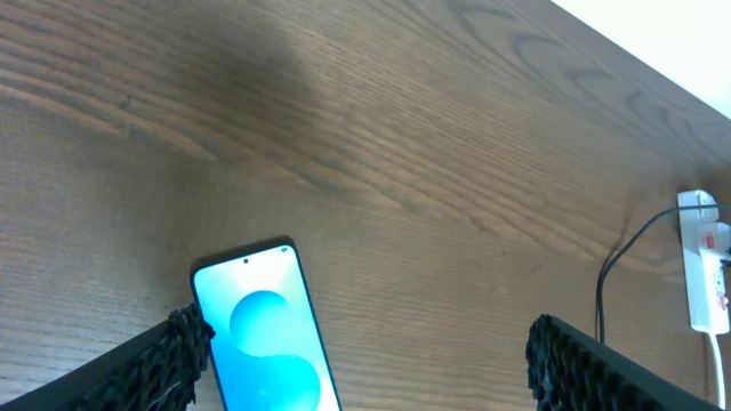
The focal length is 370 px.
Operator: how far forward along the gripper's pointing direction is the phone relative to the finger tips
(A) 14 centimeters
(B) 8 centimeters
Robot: A
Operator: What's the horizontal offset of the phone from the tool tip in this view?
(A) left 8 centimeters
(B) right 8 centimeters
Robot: A
